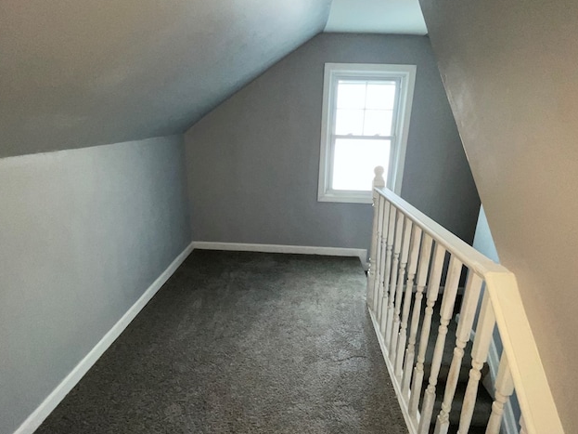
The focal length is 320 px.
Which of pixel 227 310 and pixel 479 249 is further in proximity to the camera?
pixel 479 249

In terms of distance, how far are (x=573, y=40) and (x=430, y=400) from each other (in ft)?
4.03

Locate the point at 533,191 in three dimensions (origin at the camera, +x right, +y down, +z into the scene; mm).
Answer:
(566, -58, 745)

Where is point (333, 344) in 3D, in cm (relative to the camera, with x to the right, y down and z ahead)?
(28, 79, 201)

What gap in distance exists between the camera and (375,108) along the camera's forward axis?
3.24 m

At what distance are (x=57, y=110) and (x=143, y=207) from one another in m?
1.27

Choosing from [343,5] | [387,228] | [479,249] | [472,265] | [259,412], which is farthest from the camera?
[479,249]

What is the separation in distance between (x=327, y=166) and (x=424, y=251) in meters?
2.17

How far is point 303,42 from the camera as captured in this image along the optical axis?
2.91 metres

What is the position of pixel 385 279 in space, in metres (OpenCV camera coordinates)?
(0.59, 0.38, 1.97)

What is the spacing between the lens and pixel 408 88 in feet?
9.99

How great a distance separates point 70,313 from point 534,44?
2096 millimetres

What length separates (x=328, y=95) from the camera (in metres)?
3.10

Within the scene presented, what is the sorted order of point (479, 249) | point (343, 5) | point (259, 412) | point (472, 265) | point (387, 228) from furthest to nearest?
point (479, 249) > point (343, 5) > point (387, 228) > point (259, 412) > point (472, 265)

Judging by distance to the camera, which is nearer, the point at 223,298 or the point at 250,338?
the point at 250,338

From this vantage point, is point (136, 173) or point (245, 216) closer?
point (136, 173)

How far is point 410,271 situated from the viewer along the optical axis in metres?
1.44

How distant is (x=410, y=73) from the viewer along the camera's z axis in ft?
9.91

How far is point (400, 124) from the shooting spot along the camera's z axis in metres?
3.18

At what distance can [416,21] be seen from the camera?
2.58 metres

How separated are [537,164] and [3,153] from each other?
5.66ft

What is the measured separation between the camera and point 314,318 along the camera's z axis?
7.55 feet

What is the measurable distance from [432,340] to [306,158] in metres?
2.16
